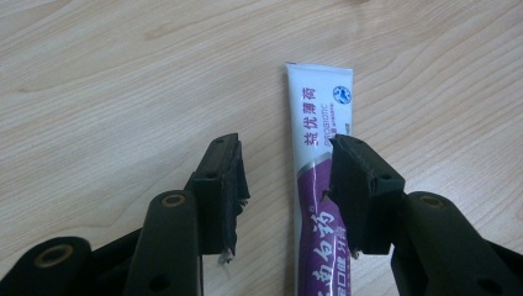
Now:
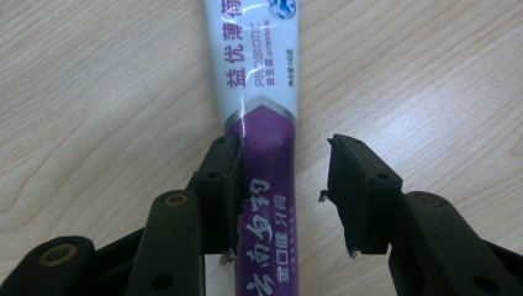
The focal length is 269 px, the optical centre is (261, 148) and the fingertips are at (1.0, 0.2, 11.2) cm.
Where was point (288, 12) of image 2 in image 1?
[345, 100]
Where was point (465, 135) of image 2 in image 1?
[477, 198]
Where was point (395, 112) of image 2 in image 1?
[421, 176]
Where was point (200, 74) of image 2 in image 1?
[280, 148]
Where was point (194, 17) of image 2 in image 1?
[279, 102]
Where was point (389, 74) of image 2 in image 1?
[415, 147]
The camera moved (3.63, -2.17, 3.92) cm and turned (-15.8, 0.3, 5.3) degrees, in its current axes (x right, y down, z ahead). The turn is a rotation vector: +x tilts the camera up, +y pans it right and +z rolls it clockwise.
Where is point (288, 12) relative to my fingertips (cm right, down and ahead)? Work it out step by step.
In image 1: (345, 100)
Lens distortion: small
With the camera's turn undone = (345, 100) rotated by (15.8, -0.3, -5.3) degrees = (343, 9)
Parallax in x = 343 - 288 = 55 px
Pixels from centre = 343 - 261 = 82 px
Depth = (focal length · move right - pixels from centre · move ahead) / parallax = (269 · 3.63 - 82 · 3.92) / 55 = (976.47 - 321.44) / 55 = 655.03 / 55 = 11.9 cm
Right of the camera = (x - centre x) · depth / focal length = (288 - 261) · 11.9 / 269 = 1.2 cm
Down from the camera = (y - centre y) · depth / focal length = (12 - 148) · 11.9 / 269 = -6.0 cm
From the fingertips = (right, down, depth) - fingertips = (1.2, -6.0, 11.9) - (1.0, 0.2, 11.2) = (0.2, -6.2, 0.7) cm
Between the fingers? no
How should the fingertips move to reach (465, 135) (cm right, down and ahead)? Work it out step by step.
In image 1: (477, 198)
Lens distortion: small
With the camera's turn undone = (477, 198) rotated by (15.8, -0.3, -5.3) degrees = (474, 103)
Parallax in y = 103 - 135 = -32 px
Pixels from centre = 103 - 148 = -45 px
Depth = (focal length · move down - pixels from centre · move ahead) / parallax = (269 · (-2.17) - (-45) · 3.92) / (-32) = (-583.73 - (-176.4)) / (-32) = -407.33 / (-32) = 12.7 cm
Right of the camera = (x - centre x) · depth / focal length = (465 - 261) · 12.7 / 269 = 9.6 cm
Down from the camera = (y - centre y) · depth / focal length = (135 - 148) · 12.7 / 269 = -0.6 cm
From the fingertips = (right, down, depth) - fingertips = (9.6, -0.6, 12.7) - (1.0, 0.2, 11.2) = (8.6, -0.8, 1.5) cm
Between the fingers? no
